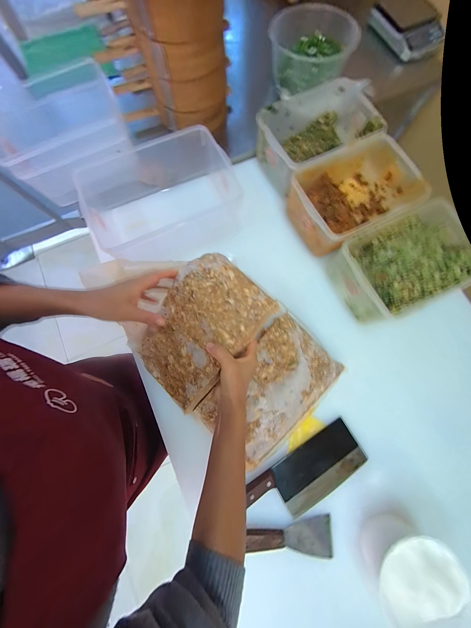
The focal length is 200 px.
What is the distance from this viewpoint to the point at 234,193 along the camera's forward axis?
56.7cm

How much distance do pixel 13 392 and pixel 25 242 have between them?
67.01 inches

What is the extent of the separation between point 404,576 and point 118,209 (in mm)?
935

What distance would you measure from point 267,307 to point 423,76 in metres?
0.987

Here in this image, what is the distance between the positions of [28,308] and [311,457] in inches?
22.09

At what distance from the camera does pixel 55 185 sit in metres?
0.467

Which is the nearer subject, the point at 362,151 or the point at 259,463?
the point at 259,463

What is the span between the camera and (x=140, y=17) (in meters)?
0.390

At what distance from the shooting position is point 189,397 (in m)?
0.362

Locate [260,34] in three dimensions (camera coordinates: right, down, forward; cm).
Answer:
(10.3, -113.7, 81.5)

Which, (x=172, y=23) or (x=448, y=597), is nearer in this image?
(x=448, y=597)

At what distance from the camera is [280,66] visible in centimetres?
58.8

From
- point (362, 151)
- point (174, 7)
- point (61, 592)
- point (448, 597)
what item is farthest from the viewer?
point (362, 151)

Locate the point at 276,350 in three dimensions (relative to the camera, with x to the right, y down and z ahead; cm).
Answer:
(8.3, 7.5, 41.0)

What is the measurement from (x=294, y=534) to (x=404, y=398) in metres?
0.481

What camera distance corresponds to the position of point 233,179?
1.836 feet

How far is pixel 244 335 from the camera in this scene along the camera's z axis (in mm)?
304

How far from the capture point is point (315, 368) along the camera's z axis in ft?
1.349

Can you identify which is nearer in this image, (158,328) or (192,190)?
(158,328)

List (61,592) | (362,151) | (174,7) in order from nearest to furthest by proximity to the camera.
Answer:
(61,592) < (174,7) < (362,151)

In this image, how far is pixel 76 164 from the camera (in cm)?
44.3

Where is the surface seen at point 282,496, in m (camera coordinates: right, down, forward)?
(0.096, 0.371, 0.408)

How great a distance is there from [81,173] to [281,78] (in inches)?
23.94
